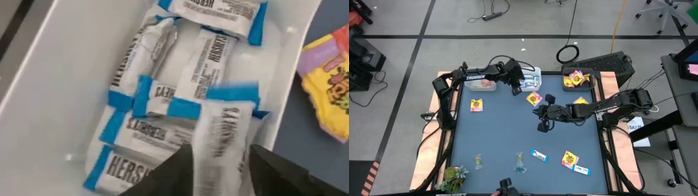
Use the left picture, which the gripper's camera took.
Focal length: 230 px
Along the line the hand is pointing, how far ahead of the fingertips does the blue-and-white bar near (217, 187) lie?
Looking down the gripper's axis, the fingertips are behind the blue-and-white bar near (217, 187) by 0.011 m.
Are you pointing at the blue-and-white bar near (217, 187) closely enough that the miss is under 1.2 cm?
no
